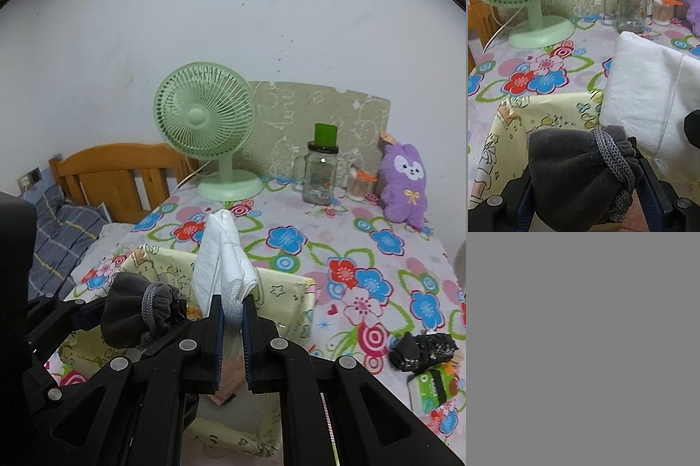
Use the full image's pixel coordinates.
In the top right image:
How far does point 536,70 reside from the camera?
1.297 feet

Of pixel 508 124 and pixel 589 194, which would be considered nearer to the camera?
pixel 589 194

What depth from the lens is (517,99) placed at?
18.4 centimetres

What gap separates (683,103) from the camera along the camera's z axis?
0.108m

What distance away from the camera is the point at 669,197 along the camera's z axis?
0.260ft

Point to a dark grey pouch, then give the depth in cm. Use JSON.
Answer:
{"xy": [574, 175], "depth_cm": 9.2}

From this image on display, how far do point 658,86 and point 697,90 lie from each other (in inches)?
1.05

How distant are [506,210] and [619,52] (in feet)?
0.366

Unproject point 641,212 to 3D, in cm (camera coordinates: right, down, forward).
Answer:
(5.5, 9.3, 18.2)

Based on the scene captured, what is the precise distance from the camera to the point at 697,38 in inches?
18.47

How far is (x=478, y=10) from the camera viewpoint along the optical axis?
502 mm

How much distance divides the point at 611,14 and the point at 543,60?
0.927 ft

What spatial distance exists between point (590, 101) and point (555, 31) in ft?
1.145

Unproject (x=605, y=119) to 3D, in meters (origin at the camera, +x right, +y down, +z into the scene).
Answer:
(0.016, 0.003, 0.149)

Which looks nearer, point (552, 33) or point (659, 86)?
point (659, 86)

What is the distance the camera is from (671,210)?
70 millimetres

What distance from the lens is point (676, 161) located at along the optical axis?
4.82 inches

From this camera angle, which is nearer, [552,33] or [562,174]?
[562,174]

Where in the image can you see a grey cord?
[612,158]
